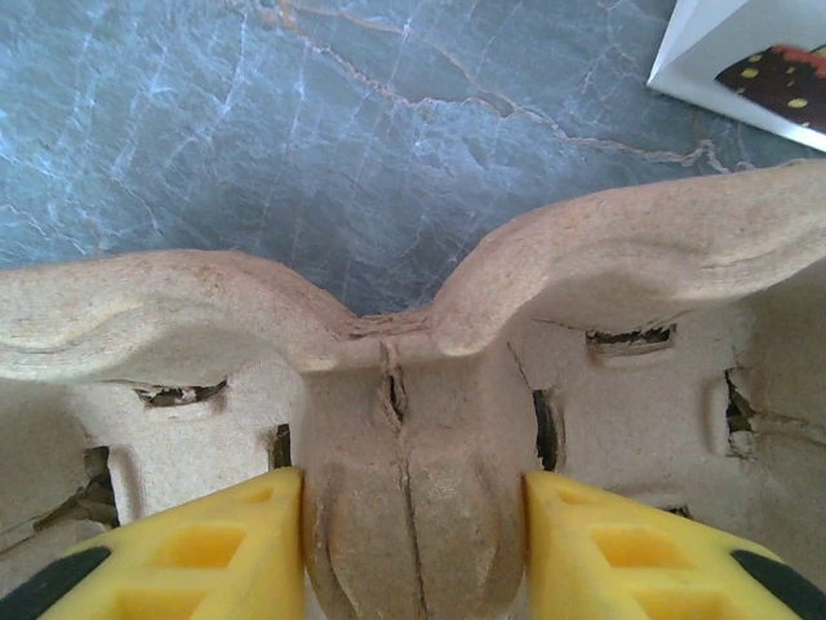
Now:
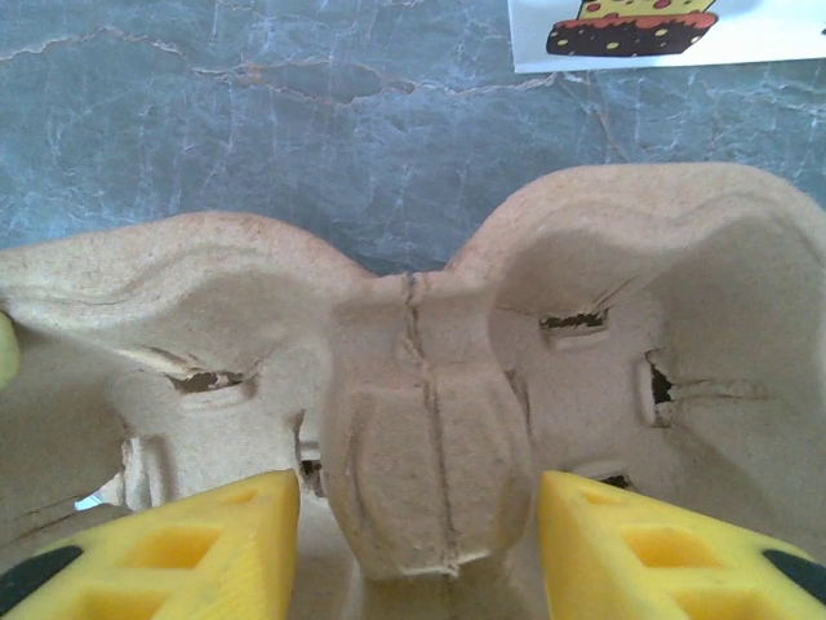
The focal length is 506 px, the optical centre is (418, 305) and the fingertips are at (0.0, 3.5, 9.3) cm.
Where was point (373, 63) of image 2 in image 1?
[464, 58]
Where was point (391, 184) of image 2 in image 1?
[448, 231]
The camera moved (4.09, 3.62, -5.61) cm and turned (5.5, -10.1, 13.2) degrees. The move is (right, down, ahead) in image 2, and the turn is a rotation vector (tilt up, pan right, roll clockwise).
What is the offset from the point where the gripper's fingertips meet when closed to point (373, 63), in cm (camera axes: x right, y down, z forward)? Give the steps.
Same point in image 1: (464, 58)
Lens distortion: small
Without the rotation = (464, 58) rotated by (-5.5, 10.1, -13.2) degrees = (500, 97)
Disparity in x = 500 - 373 = 127 px
Pixels from centre = 500 - 418 = 82 px
Depth = (focal length * move right - pixels from centre * move ahead) / disparity = (506 * 4.09 - 82 * (-5.61)) / 127 = (2069.54 - (-460.02)) / 127 = 2529.56 / 127 = 19.9 cm
Right of the camera = (x - centre x) * depth / focal length = (373 - 418) * 19.9 / 506 = -1.8 cm
Down from the camera = (y - centre y) * depth / focal length = (63 - 305) * 19.9 / 506 = -9.5 cm
Offset = (right, down, depth) - fingertips = (-1.8, -9.5, 19.9) - (0.0, 3.5, 9.3) = (-1.8, -13.0, 10.6) cm
Is that point where the fingertips would close? no
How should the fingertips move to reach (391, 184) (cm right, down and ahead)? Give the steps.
Same point in image 1: (448, 231)
Lens distortion: small
Without the rotation = (448, 231) rotated by (-5.5, 10.1, -13.2) degrees = (525, 263)
Disparity in x = 525 - 391 = 134 px
Pixels from centre = 525 - 418 = 107 px
Depth = (focal length * move right - pixels from centre * move ahead) / disparity = (506 * 4.09 - 107 * (-5.61)) / 134 = (2069.54 - (-600.27)) / 134 = 2669.81 / 134 = 19.9 cm
Right of the camera = (x - centre x) * depth / focal length = (391 - 418) * 19.9 / 506 = -1.1 cm
Down from the camera = (y - centre y) * depth / focal length = (184 - 305) * 19.9 / 506 = -4.8 cm
Offset = (right, down, depth) - fingertips = (-1.1, -4.8, 19.9) - (0.0, 3.5, 9.3) = (-1.1, -8.3, 10.6) cm
Is that point where the fingertips would close? no
